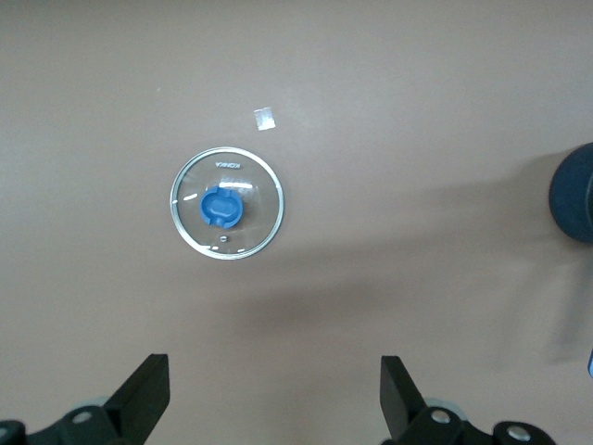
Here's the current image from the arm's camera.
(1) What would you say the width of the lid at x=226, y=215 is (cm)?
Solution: Approximately 17.3 cm.
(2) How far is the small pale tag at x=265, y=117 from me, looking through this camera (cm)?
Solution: About 53.5 cm.
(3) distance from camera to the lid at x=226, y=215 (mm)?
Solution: Roughly 509 mm.
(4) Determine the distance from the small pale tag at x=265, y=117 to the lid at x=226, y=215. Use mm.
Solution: The distance is about 159 mm.
